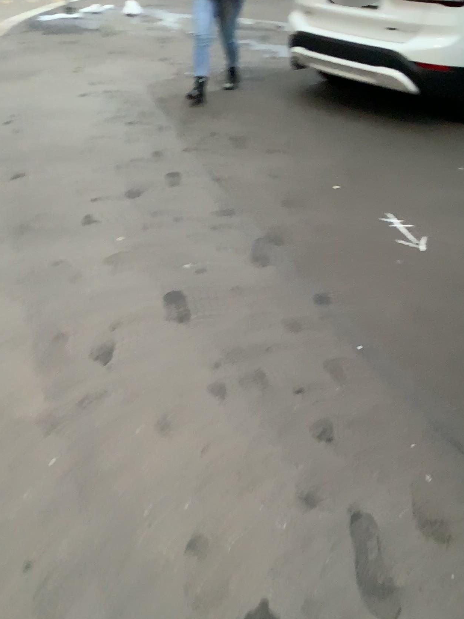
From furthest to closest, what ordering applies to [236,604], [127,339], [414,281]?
[414,281], [127,339], [236,604]

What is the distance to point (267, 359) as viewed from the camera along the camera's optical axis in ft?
6.97

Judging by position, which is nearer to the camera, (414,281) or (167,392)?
(167,392)

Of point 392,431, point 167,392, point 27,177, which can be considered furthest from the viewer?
point 27,177

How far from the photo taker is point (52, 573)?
4.76 feet

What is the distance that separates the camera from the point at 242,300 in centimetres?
244

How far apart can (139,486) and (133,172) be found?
233 cm

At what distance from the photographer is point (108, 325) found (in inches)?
89.8

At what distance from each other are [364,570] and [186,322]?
1152mm

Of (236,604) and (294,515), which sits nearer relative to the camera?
(236,604)

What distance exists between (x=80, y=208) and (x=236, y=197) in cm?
86

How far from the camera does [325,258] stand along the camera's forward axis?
2.74m

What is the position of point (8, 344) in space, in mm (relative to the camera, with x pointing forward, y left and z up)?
(2180, 829, -131)

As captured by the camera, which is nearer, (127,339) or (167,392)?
(167,392)

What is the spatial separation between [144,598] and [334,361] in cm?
104

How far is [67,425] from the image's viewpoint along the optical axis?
1.85m

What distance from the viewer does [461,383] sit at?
6.58 ft

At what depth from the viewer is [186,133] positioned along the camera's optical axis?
4.18 m

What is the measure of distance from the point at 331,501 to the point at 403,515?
0.63 ft

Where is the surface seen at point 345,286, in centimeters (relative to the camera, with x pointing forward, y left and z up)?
(254, -49, 10)

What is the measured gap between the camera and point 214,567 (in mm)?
1459

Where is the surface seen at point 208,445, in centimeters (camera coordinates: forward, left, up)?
(178, 7, -41)

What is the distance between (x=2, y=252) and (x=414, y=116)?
349 centimetres
